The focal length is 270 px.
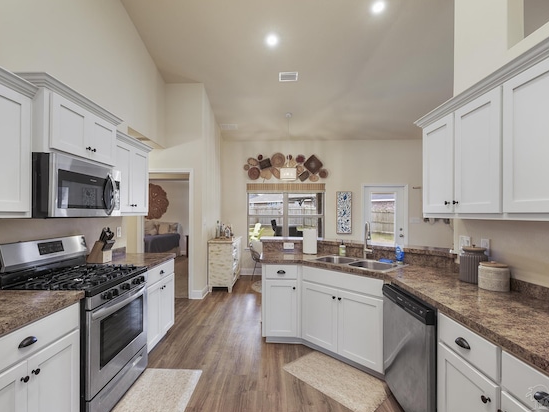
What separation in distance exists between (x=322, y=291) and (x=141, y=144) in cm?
254

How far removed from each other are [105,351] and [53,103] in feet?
5.41

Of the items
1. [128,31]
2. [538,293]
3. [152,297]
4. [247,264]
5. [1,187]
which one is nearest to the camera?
[1,187]

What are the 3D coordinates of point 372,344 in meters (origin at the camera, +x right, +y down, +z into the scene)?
(0.81, 1.15, 2.32)

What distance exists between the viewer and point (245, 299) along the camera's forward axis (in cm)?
448

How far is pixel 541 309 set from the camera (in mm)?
1476

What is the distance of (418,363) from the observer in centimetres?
173

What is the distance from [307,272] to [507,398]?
70.5 inches

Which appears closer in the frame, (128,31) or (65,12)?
(65,12)

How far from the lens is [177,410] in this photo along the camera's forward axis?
193 cm

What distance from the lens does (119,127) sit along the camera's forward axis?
3164mm

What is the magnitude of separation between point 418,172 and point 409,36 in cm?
400

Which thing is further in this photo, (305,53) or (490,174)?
(305,53)

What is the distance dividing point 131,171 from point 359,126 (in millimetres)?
4840

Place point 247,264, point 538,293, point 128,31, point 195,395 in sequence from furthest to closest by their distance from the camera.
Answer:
1. point 247,264
2. point 128,31
3. point 195,395
4. point 538,293

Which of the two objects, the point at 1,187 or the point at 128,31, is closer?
the point at 1,187

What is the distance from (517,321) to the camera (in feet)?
4.30

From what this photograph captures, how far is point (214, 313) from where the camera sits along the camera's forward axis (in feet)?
12.5

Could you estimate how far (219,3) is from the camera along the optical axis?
2.90 metres

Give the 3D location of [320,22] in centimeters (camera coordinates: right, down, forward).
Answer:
(52, -209, 315)

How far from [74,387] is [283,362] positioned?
1.68 m

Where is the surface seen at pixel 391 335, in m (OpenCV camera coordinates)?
(0.86, 0.96, 2.08)

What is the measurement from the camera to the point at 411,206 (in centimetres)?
668
